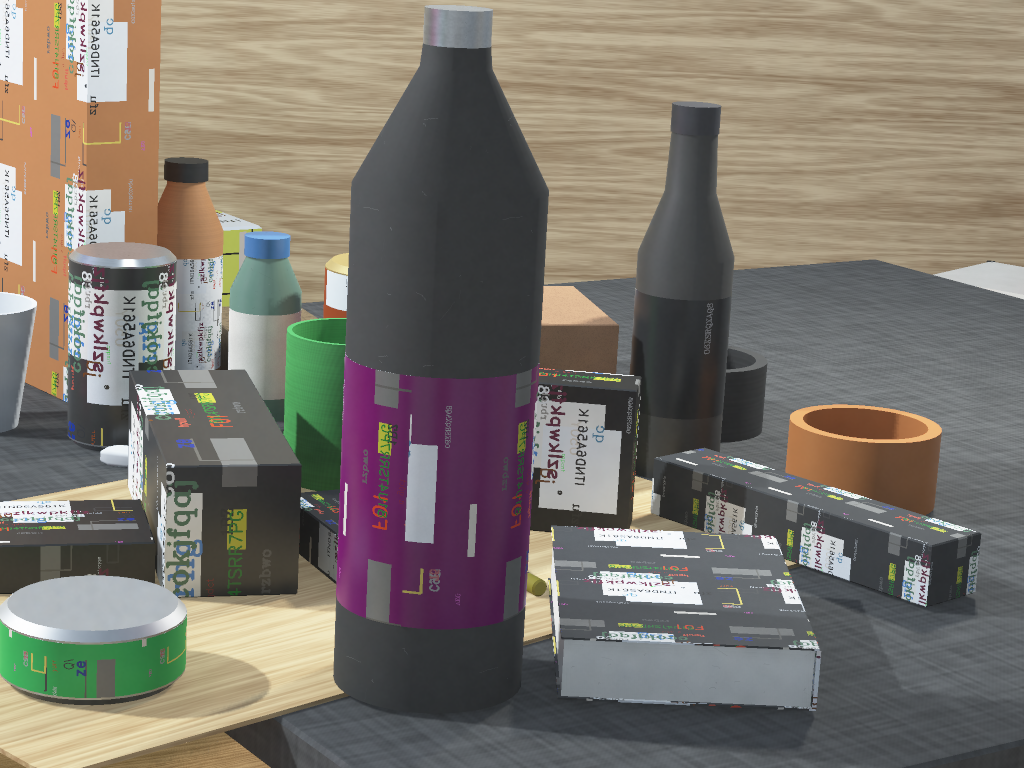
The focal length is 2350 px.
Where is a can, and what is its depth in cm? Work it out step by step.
Pixel: (115, 333)
Edges: (121, 444), (122, 242)
Span in pixels = sqrt((122 - 121)^2 + (444 - 242)^2) = 202 px
Actual span: about 12.6 cm
Depth = focal length * actual span / span in pixels = 2350 * 12.6 / 202 = 146.6 cm
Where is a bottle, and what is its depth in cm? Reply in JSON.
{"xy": [264, 315], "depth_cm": 153.4}
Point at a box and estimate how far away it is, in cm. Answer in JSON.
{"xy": [819, 525], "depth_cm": 128.7}
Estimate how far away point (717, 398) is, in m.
1.46
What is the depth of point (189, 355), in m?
1.60
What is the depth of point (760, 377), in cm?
157.1
